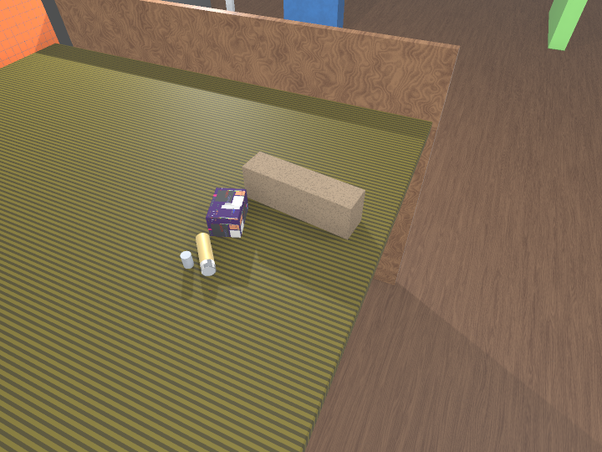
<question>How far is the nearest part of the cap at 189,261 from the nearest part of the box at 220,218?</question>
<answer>roughly 5 cm</answer>
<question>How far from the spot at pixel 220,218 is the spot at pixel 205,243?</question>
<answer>roughly 4 cm</answer>
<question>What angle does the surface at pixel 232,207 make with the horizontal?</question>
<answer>roughly 0 deg</answer>
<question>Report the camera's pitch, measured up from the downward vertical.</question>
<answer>roughly 44 deg</answer>
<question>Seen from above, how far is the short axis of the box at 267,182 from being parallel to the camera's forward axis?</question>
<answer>roughly 31 deg</answer>
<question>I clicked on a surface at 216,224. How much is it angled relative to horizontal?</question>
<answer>roughly 90 deg</answer>
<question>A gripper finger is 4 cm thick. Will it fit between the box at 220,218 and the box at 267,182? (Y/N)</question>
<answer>N</answer>
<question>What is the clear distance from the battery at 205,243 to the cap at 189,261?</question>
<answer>roughly 1 cm</answer>
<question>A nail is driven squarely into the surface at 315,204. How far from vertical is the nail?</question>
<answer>roughly 90 deg</answer>
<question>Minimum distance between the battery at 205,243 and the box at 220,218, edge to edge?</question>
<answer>roughly 1 cm</answer>
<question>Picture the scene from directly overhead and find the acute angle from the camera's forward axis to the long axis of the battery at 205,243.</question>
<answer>roughly 17 deg</answer>
